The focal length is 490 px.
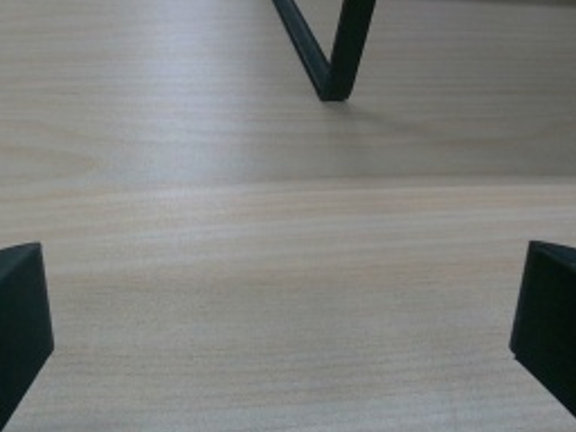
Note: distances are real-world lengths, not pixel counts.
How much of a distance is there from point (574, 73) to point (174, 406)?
12.43 inches

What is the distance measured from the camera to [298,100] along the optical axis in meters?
0.25

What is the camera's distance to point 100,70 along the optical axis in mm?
247

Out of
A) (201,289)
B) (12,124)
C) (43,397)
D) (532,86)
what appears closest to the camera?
(43,397)

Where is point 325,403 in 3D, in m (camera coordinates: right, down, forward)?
(0.010, 0.053, 0.139)

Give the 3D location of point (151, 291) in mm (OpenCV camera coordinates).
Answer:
(-45, 25, 156)

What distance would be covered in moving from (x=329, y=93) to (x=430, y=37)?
0.12 m

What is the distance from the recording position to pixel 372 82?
0.28 m

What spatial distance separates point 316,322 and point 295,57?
179 mm

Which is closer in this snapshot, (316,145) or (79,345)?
(79,345)

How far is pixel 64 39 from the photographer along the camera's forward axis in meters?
0.27

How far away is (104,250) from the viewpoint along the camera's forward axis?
0.16 m

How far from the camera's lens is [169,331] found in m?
0.15

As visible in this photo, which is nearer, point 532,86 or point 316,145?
point 316,145

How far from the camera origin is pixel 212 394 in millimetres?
135

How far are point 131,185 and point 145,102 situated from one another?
0.06 m

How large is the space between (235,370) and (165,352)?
2.1 cm

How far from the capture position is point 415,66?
300 millimetres

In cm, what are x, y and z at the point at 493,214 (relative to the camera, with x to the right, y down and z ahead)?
(8.4, 0.0, 21.1)

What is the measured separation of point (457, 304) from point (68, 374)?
12.7 cm

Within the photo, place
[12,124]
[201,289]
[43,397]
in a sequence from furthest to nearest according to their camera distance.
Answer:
[12,124], [201,289], [43,397]

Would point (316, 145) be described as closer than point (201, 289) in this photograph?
No

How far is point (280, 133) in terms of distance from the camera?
230mm
